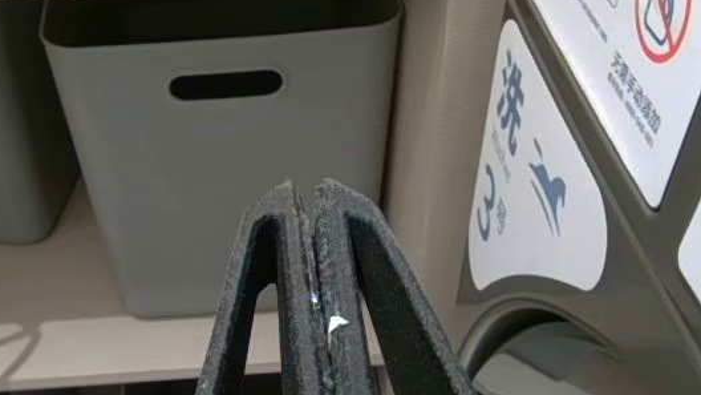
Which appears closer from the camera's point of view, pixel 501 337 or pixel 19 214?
pixel 501 337

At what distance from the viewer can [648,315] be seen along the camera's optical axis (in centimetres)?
26.9

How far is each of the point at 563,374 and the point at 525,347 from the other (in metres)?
0.043

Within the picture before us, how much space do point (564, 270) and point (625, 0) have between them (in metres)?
0.106

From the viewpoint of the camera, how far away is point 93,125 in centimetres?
61.1

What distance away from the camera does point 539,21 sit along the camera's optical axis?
339 mm

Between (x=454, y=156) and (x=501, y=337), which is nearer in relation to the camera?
(x=501, y=337)

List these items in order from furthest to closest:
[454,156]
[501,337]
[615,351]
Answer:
[454,156], [501,337], [615,351]

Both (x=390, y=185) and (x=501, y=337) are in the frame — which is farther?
(x=390, y=185)

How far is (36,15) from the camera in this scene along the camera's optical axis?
72.1 cm

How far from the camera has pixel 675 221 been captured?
25.0 centimetres

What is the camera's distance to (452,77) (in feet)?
1.668

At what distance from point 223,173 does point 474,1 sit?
0.838 feet

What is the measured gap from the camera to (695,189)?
23.9 cm

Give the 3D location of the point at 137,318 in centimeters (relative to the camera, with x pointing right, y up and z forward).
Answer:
(-19.8, -11.1, 76.6)

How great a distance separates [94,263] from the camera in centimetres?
81.3

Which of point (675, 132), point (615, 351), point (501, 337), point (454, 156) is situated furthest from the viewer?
point (454, 156)

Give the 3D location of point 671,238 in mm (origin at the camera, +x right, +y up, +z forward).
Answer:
(88, -12, 254)

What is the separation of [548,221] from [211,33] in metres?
0.397

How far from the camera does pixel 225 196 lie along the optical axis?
2.198 ft

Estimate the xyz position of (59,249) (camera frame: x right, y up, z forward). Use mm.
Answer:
(-292, -51, 823)

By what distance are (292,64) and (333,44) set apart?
31 millimetres

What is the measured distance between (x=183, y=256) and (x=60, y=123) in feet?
0.691
